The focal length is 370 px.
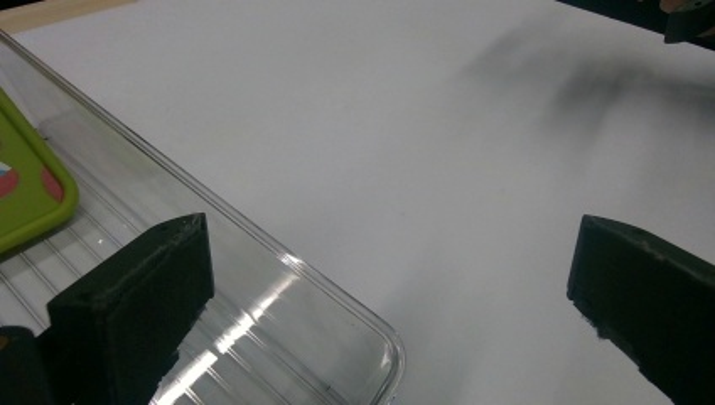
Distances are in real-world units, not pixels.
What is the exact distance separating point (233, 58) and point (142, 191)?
149 mm

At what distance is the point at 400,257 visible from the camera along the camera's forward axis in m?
0.194

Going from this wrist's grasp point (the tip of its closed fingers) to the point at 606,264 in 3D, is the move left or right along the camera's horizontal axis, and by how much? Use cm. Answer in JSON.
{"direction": "right", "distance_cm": 4.3}

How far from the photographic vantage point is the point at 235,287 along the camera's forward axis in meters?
0.171

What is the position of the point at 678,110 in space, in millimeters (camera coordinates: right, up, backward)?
(299, 86, -338)

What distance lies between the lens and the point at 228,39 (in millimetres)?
316

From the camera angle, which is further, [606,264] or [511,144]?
[511,144]

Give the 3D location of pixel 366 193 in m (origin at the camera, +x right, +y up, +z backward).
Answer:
(0.005, 0.006, -0.220)

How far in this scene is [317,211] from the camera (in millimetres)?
207

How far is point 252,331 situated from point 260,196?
0.078 m

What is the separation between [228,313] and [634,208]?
261 millimetres

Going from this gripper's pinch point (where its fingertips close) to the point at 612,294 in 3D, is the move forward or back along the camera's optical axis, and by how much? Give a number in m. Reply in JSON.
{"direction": "back", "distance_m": 0.038}

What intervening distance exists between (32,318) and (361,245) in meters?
0.147

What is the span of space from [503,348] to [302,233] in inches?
4.45

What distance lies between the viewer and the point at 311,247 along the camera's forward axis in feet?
0.626

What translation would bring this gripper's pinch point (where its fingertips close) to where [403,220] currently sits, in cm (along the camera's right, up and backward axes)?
(1.7, -0.2, -9.7)

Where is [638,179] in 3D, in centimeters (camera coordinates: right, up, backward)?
(20.5, 1.7, -26.5)

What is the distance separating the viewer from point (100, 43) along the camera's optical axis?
0.951ft

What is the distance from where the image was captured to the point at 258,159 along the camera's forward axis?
22.6cm

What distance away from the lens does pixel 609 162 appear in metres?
0.273

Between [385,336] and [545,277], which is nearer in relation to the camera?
[385,336]

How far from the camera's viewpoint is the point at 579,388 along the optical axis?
0.163 metres

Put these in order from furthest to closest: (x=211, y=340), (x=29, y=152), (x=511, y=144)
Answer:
1. (x=511, y=144)
2. (x=29, y=152)
3. (x=211, y=340)

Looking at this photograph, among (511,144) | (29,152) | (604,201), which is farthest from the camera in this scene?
(511,144)

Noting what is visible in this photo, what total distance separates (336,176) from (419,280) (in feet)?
0.267

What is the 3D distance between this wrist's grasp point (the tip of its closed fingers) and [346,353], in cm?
7.5
